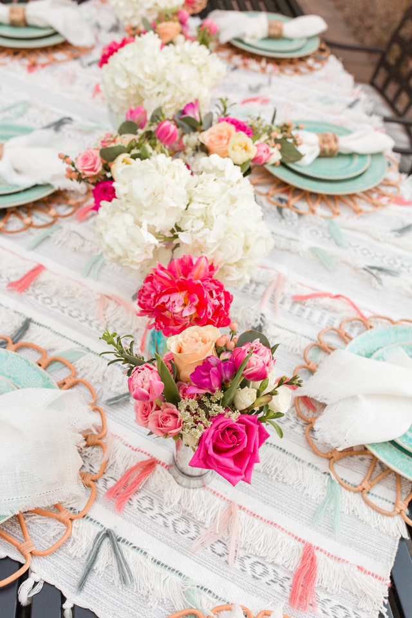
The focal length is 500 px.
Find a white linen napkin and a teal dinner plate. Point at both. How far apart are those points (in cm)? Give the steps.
White linen napkin: pixel (261, 26), depth ≈ 140.4 cm
Teal dinner plate: pixel (279, 43), depth ≈ 145.7 cm
Difference across the image ≈ 6.1 cm
Depth difference = 145.7 - 140.4 = 5.3 cm
Straight-line distance = √(difference across the image² + depth difference²) = √(6.1² + 5.3²) = 8.1 cm
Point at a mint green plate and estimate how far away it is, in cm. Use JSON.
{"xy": [333, 185], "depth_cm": 107.1}
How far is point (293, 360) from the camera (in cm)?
82.5
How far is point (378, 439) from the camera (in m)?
0.692
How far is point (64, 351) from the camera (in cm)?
79.5
